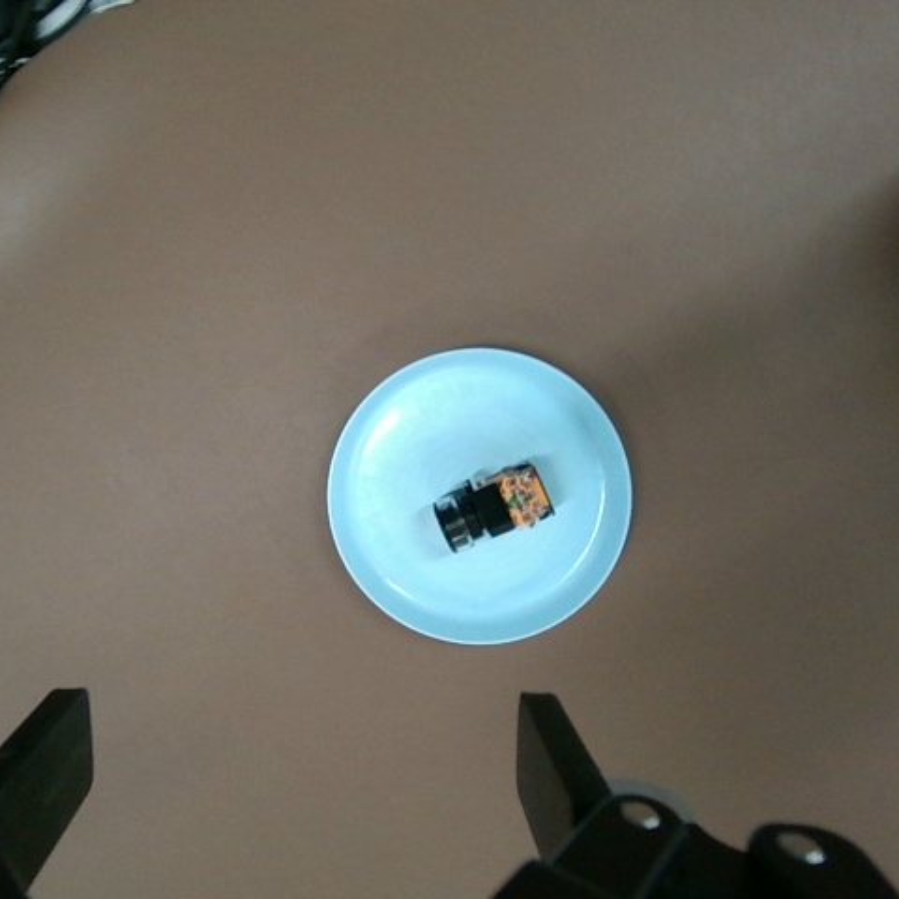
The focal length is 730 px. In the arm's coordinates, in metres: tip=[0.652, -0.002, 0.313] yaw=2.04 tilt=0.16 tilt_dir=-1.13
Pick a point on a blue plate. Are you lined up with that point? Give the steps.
Blue plate: pixel (463, 412)
Going straight down, the gripper lands at: (411, 513)
Offset right in the picture ≈ 0.034 m
Offset up in the picture ≈ 0.063 m
Picture right, in the arm's axes = (cos(yaw), sin(yaw)) = (cos(2.04), sin(2.04)) = (-0.452, 0.892)
Picture up, in the arm's axes = (-sin(yaw), cos(yaw)) = (-0.892, -0.452)
Move = offset right * picture right + offset up * picture up = 0.034 * (-0.452, 0.892) + 0.063 * (-0.892, -0.452) = (-0.072, 0.002) m
Target = tip + move = (0.652, -0.002) + (-0.072, 0.002) = (0.580, 0.000) m
Distance to move = sqrt((-0.072)^2 + 0.002^2) = 0.072 m
Lined up (within 0.02 m)? 0.072 >= 0.02, so no
